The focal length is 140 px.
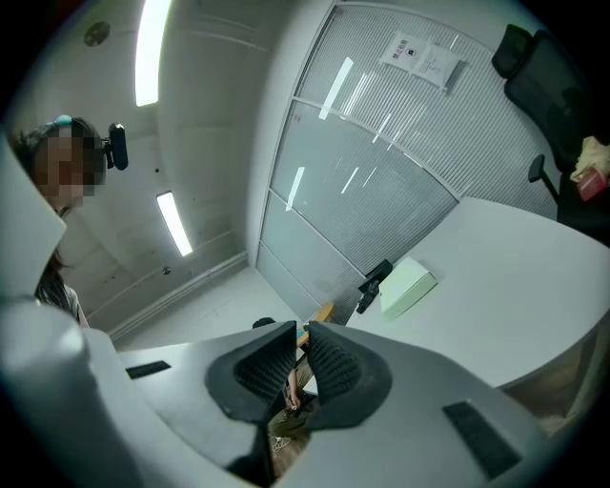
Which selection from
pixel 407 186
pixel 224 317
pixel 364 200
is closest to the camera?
pixel 407 186

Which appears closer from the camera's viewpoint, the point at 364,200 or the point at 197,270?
the point at 364,200

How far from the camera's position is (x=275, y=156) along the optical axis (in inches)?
56.14

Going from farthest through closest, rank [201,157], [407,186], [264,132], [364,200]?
[201,157], [264,132], [364,200], [407,186]

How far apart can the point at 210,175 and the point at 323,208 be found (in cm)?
207.6

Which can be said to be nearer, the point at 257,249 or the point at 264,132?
the point at 264,132

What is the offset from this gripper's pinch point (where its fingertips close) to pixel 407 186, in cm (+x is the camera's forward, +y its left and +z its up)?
(72.0, -71.3, 48.7)

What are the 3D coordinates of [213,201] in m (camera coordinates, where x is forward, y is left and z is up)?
(2.382, 1.755, 0.900)

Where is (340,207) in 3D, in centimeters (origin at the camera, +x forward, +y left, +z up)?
(125.3, -32.0, 37.7)

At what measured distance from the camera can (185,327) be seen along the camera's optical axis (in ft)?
7.330

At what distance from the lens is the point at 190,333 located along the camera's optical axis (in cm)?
220.9

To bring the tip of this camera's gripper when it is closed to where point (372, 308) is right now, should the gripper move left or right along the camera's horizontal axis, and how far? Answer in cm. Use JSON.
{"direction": "right", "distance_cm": 38.2}

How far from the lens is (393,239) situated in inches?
41.89

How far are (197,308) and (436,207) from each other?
3.923 metres

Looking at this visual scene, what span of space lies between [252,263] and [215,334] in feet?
5.493

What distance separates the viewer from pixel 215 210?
255.1 cm

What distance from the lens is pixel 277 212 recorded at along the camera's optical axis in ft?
6.064

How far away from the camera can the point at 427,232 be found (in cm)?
85.3

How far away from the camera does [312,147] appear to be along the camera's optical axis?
1.139 meters

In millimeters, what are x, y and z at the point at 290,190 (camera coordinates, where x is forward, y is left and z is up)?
(1548, 172, 664)

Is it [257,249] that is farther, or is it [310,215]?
[257,249]

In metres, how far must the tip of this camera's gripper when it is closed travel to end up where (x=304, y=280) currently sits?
2.079

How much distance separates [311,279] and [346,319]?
2.559 feet

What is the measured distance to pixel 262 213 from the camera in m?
2.047

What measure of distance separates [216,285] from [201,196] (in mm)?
1867

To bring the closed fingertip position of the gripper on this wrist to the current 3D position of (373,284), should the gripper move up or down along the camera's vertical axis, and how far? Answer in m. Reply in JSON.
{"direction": "down", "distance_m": 0.182}

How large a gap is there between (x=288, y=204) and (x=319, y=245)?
0.614 metres
